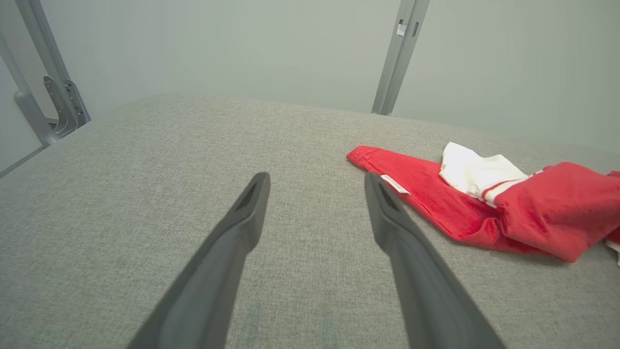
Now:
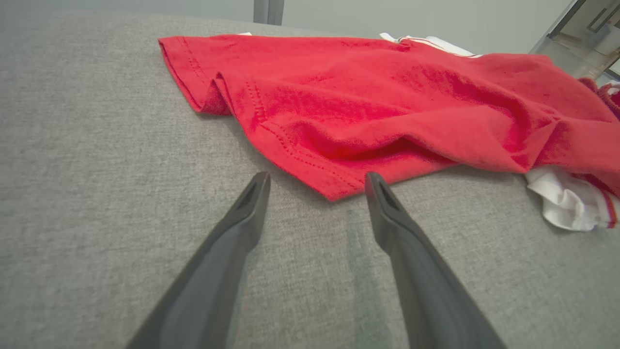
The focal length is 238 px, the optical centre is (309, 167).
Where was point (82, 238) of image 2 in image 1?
[360, 213]
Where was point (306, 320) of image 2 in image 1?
[462, 267]
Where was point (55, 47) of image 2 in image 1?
[308, 128]
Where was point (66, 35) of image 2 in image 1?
[308, 122]
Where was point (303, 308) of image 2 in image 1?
[460, 263]
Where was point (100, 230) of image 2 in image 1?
[366, 212]
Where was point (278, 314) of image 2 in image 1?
[448, 261]
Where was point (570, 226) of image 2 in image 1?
out of view
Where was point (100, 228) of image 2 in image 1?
[366, 211]
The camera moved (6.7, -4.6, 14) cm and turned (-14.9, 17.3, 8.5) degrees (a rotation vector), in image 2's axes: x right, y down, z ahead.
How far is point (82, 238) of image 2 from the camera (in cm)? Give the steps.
Same point in image 1: (360, 213)
Lens distortion: too large to triangulate
Estimated depth ≈ 8.7 cm
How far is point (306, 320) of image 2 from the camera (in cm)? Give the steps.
Same point in image 1: (462, 267)
Lens distortion: small
With the camera's turn undone = (462, 267) rotated by (14.9, -17.3, -8.5) degrees = (376, 178)
Parallax in y = 178 - 320 = -142 px
Pixels from centre = 178 - 167 = 11 px
Depth = (focal length · move down - pixels from centre · move ahead) / parallax = (238 · (-4.6) - 11 · 14) / (-142) = (-1094.8 - 154) / (-142) = -1248.8 / (-142) = 8.8 cm
